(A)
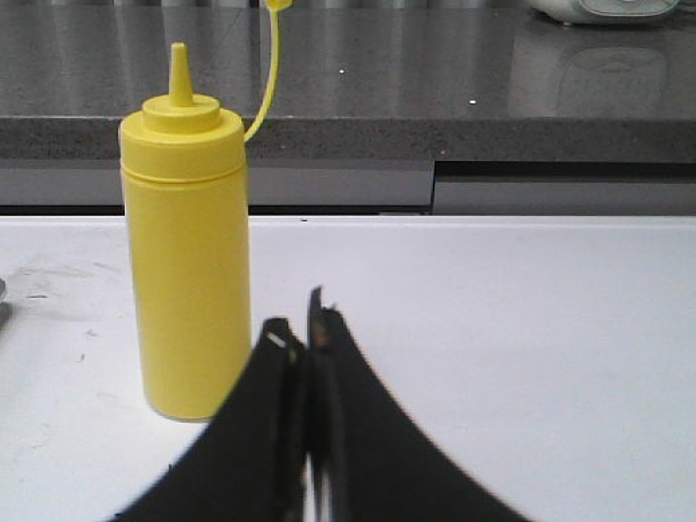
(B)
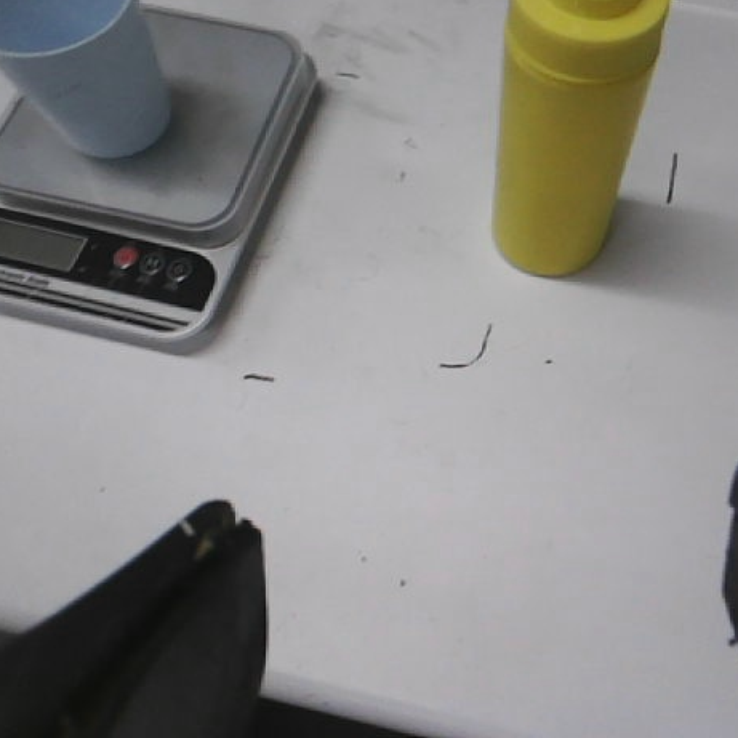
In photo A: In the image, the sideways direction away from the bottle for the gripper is right.
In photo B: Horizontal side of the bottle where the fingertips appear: left
